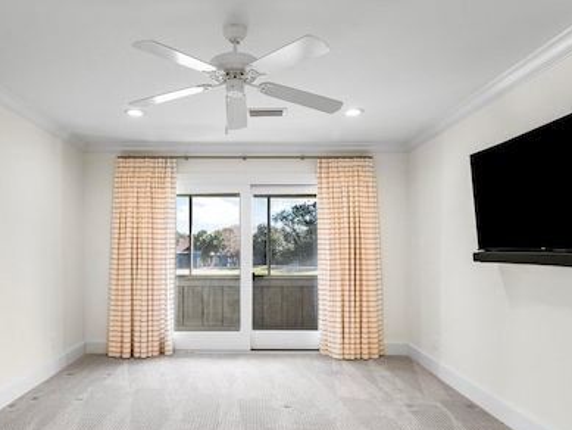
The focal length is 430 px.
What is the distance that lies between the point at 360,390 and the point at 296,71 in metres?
2.65

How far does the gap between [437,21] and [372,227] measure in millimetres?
2768

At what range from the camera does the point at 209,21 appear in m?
2.28

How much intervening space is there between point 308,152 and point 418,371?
103 inches

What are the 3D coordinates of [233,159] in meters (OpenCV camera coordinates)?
(-0.63, -0.63, 5.02)

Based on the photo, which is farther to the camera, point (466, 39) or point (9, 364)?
point (9, 364)

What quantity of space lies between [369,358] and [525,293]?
2.15 m

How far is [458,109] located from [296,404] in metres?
2.76

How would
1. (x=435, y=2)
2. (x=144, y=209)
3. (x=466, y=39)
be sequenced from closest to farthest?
(x=435, y=2)
(x=466, y=39)
(x=144, y=209)

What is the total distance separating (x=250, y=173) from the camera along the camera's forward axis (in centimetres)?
505

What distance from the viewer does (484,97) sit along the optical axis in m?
3.45

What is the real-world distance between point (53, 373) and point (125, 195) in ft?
6.51

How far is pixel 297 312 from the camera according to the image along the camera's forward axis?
5064mm

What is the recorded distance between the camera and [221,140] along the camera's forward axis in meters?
4.76

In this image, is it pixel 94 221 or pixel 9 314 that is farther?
pixel 94 221

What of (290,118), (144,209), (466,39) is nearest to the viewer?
(466,39)

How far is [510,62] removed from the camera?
295cm

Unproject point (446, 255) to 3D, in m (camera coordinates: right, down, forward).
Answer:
(1.47, 0.39, 4.14)

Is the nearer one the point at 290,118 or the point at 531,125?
the point at 531,125

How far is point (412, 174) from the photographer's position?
4999mm

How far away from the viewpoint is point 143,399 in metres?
3.34

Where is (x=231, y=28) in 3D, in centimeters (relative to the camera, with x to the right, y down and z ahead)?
(-29, -96, 229)

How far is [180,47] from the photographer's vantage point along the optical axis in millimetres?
2556
